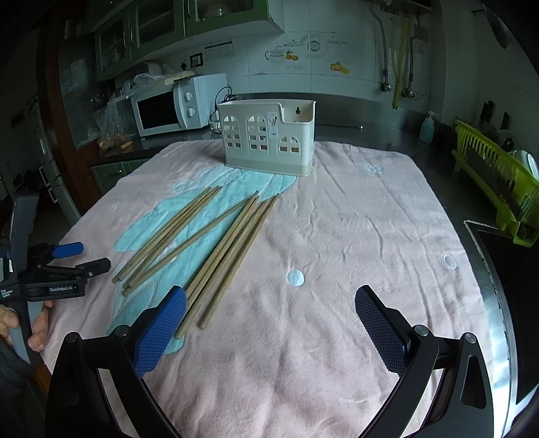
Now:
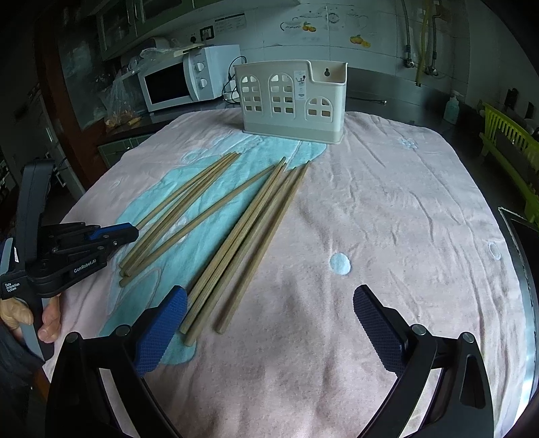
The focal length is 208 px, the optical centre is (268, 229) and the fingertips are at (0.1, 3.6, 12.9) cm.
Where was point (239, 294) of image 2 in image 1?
[217, 299]
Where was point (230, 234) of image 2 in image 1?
[211, 255]
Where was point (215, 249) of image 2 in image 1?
[199, 266]
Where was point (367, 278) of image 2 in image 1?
[316, 289]
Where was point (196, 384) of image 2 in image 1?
[184, 367]
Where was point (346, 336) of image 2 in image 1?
[297, 331]
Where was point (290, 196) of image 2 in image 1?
[259, 225]
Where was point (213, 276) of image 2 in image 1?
[198, 286]
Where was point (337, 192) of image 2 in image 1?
[298, 221]
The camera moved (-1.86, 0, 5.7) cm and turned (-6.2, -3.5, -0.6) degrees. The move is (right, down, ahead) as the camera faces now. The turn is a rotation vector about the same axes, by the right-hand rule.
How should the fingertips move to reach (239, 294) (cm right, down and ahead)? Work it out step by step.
Match in image 1: (217, 299)
Lens distortion: too large to triangulate
Depth ≈ 15.6 cm
Right of the camera ≈ -2.3 cm
Down from the camera ≈ 5.1 cm
Offset = (right, down, depth) − fingertips = (-2.3, 5.1, 15.6) − (0.1, 3.6, 12.9) = (-2.4, 1.5, 2.7) cm
Between the fingers? no
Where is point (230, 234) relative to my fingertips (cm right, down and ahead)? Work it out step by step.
Match in image 1: (211, 255)
Lens distortion: small
Without the rotation = (211, 255) rotated by (6.2, 3.5, 0.6) degrees = (225, 232)
Disparity in x = 225 − 230 = -5 px, too small to triangulate
Depth ≈ 19.2 cm
Right of the camera = (x − centre x) × depth ÷ focal length = (230 − 268) × 19.2 ÷ 208 = -3.5 cm
Down from the camera = (y − centre y) × depth ÷ focal length = (234 − 229) × 19.2 ÷ 208 = 0.5 cm
Offset = (right, down, depth) − fingertips = (-3.5, 0.5, 19.2) − (0.1, 3.6, 12.9) = (-3.6, -3.1, 6.3) cm
Between the fingers? no
